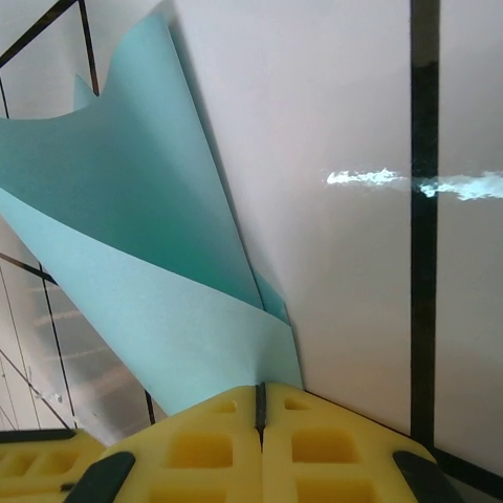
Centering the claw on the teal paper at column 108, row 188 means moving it 3.6 cm left and 4.4 cm up.
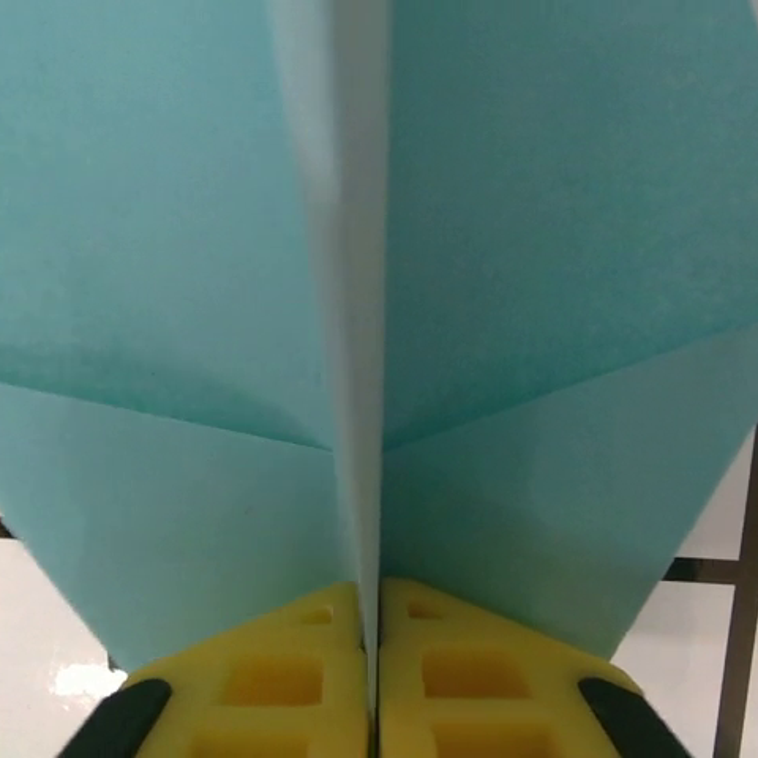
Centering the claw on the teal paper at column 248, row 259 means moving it 1.6 cm left and 5.1 cm up.
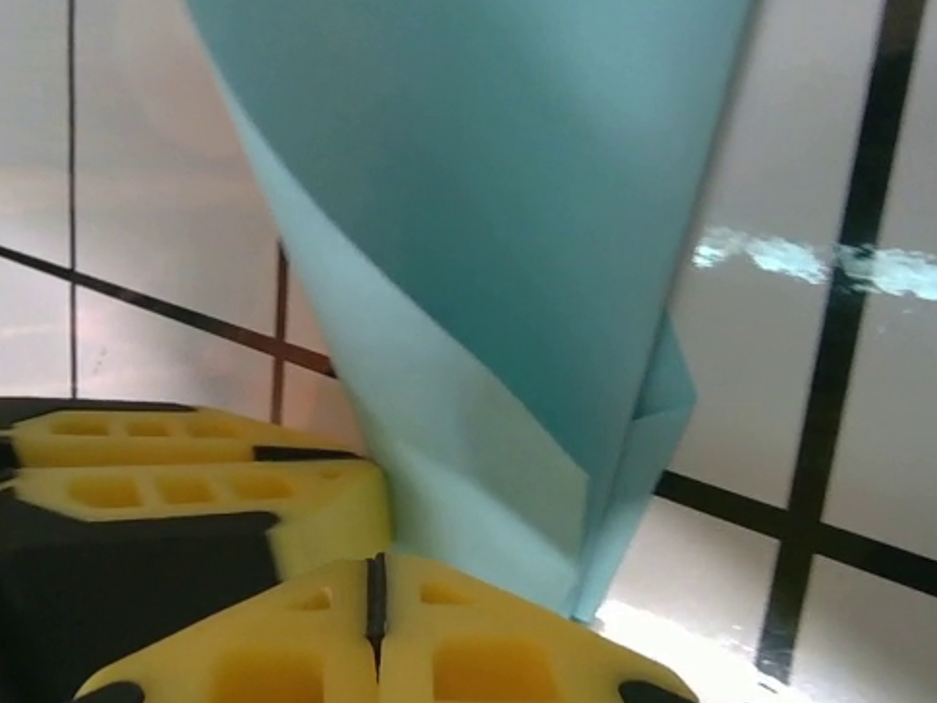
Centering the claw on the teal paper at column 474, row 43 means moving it 1.5 cm right and 5.8 cm up.
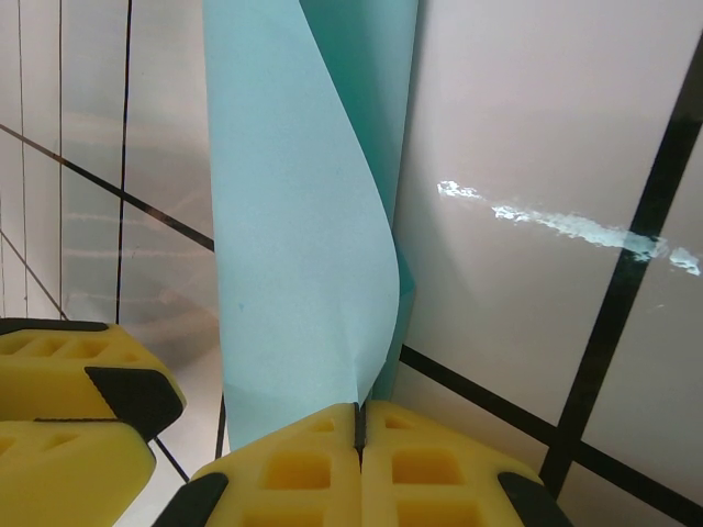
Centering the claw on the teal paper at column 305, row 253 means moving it 1.2 cm left and 3.3 cm up.
